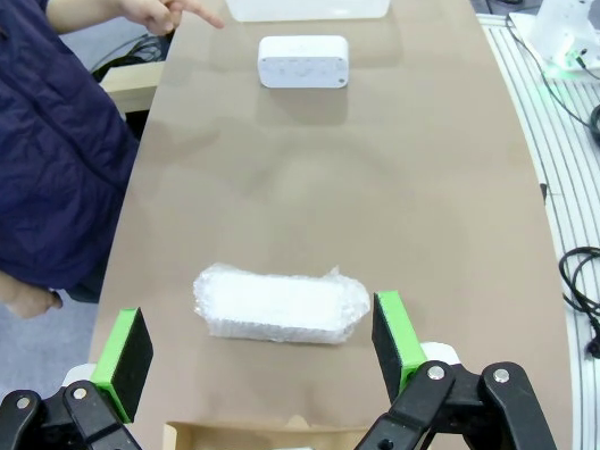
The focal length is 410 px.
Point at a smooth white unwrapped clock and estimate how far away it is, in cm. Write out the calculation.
Position in the image: (305, 61)
Endpoints: (257, 61), (348, 61)
Size in the image = 348 - 257 = 91 px
True size: about 13.4 cm
Depth = focal length * true size / size in the image = 410 * 13.4 / 91 = 60.4 cm
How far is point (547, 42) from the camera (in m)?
0.742
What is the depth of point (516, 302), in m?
0.421
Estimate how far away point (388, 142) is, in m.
0.561
